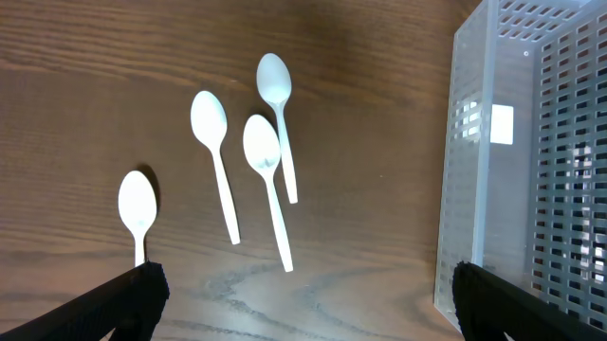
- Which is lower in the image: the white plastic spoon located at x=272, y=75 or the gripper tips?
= the gripper tips
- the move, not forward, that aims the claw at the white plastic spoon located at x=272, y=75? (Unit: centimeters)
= left by 3.6 and up by 1.8
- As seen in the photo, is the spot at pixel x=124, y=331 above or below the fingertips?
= below
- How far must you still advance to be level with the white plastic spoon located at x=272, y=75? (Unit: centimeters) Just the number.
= 27.8
